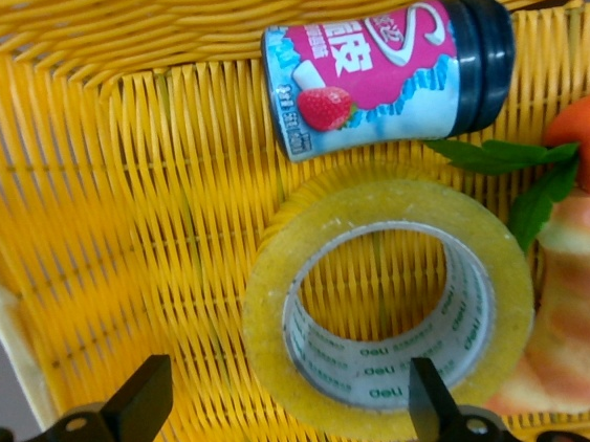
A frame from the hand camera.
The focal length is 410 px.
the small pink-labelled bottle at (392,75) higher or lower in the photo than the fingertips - higher
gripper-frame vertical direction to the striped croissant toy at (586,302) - up
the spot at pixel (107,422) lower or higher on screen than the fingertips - lower
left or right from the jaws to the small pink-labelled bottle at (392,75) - right
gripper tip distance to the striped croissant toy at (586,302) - 0.129 meters
